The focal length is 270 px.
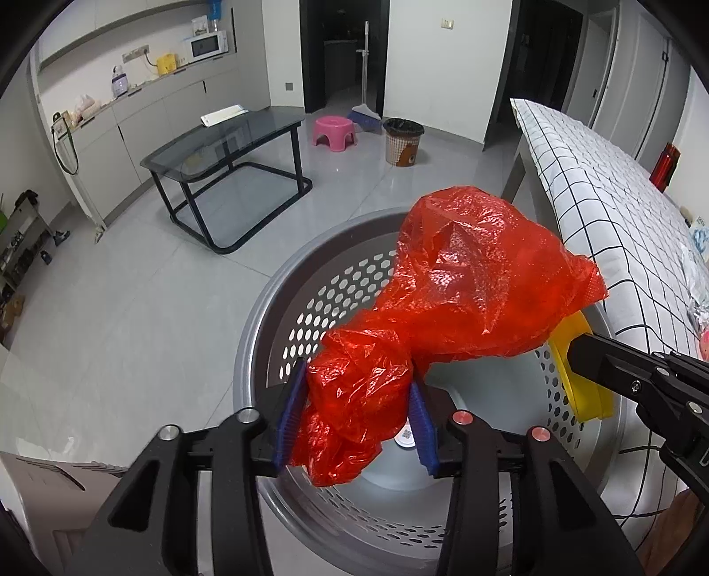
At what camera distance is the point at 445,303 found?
3.57 inches

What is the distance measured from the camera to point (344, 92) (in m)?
2.536

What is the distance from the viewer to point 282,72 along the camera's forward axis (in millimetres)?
1959

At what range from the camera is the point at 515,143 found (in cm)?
214.6

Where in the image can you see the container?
[473, 398]

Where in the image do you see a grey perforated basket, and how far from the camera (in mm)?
(319, 293), 210 mm

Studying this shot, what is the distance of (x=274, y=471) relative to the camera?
0.059 metres

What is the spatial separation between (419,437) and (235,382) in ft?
0.335

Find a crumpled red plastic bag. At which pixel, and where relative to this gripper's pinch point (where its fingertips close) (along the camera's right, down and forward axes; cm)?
(461, 284), offset (3.7, -3.9, -4.1)

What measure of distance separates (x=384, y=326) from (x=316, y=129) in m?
2.013

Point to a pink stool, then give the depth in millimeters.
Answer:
(335, 131), 1617 millimeters

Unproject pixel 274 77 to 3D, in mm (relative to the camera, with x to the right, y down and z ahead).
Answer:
(-828, -2244, 2028)

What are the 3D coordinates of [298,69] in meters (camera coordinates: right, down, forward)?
(-0.553, -2.193, 1.907)

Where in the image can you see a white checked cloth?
(621, 213)

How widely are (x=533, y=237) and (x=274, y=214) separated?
1.359 metres

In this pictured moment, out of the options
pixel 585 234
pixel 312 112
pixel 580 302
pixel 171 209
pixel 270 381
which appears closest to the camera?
pixel 580 302

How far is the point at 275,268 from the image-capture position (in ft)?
3.659

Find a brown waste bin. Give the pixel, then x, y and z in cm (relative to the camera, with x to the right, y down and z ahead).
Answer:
(403, 142), at (29.7, -94.8, 146.6)

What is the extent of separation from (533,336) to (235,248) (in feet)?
4.178

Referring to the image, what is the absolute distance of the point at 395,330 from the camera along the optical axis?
3.95 inches

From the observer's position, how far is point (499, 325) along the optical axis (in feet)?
0.279

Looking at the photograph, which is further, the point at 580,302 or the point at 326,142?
the point at 326,142

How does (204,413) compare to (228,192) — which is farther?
(228,192)
